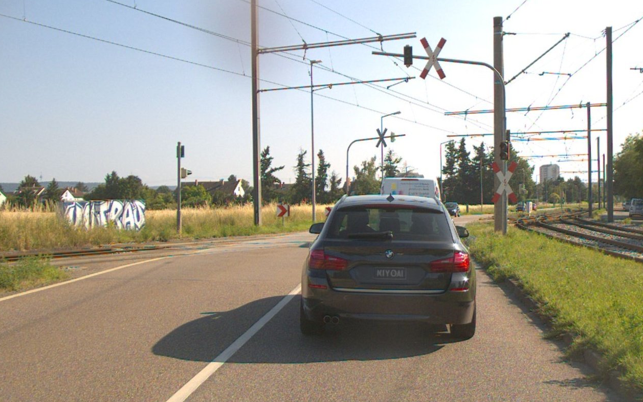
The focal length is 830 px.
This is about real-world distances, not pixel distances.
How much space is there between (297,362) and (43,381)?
6.93ft

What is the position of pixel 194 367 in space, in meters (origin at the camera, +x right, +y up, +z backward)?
(-1.09, -1.38, -7.31)

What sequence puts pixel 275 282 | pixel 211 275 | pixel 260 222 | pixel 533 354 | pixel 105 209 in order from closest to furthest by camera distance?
pixel 533 354 < pixel 275 282 < pixel 211 275 < pixel 105 209 < pixel 260 222

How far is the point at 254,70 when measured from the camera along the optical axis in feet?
118

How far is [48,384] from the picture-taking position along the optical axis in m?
6.73

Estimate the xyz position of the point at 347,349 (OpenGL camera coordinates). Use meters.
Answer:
(0.25, -1.38, -8.07)

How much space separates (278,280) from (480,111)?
1762 inches

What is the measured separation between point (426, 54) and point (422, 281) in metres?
18.4

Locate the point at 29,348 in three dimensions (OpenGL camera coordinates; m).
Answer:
(-2.81, -1.35, -8.29)

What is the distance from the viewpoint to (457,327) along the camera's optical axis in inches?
318

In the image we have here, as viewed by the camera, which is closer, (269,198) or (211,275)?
(211,275)

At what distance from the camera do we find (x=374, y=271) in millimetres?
7930

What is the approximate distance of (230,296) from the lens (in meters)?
12.1

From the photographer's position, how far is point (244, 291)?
41.4 feet

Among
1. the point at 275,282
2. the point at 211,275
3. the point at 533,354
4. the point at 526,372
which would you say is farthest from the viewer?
the point at 211,275

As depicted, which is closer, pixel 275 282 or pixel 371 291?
pixel 371 291

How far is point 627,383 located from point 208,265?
38.5 feet

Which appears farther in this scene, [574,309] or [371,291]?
[574,309]

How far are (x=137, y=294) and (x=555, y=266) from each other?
677cm

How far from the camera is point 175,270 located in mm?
15771

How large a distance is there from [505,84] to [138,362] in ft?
77.2

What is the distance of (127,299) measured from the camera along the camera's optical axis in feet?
38.3

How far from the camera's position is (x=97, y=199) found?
1153 inches
